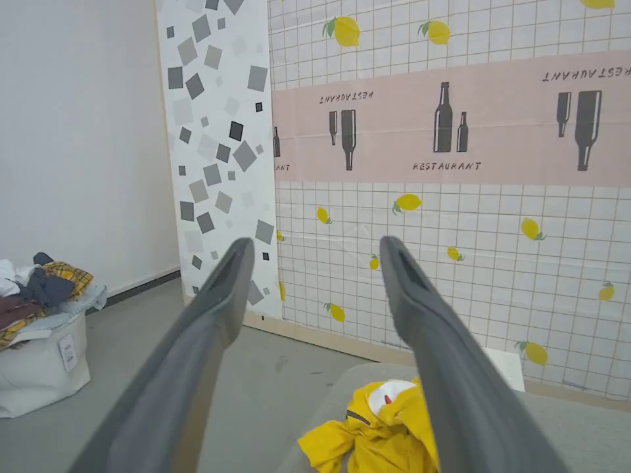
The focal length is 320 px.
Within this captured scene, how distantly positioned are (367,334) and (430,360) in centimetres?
109.3

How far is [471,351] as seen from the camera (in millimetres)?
67

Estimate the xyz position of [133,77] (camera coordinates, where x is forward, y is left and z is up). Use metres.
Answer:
(1.500, 0.898, 0.788)

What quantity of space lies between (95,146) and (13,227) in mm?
477

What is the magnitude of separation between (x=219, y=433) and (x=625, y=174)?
1.175 metres

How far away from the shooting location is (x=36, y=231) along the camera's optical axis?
1.235 m

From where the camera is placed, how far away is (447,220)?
90.4 centimetres

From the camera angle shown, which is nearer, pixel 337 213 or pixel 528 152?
pixel 528 152

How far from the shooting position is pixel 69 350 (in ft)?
3.115

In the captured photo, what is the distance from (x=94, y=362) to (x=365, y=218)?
110.6 centimetres

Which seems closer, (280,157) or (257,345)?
(280,157)

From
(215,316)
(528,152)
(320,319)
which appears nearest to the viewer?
(215,316)

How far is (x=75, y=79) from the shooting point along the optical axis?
128.0cm

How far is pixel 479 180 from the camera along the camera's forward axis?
845 millimetres

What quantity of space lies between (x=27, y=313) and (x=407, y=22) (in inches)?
51.46

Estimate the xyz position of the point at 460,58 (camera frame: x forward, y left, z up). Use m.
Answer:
(0.793, -0.366, 0.451)

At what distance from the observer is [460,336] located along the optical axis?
0.231ft

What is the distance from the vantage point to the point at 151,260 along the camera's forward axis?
5.666ft

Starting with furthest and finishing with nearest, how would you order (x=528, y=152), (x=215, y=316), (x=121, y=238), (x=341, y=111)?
1. (x=121, y=238)
2. (x=341, y=111)
3. (x=528, y=152)
4. (x=215, y=316)

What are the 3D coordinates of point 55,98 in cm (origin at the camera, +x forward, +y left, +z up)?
(122.9, 107.5, 57.0)

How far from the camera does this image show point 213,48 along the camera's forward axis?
109.3cm

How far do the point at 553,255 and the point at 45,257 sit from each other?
1485mm
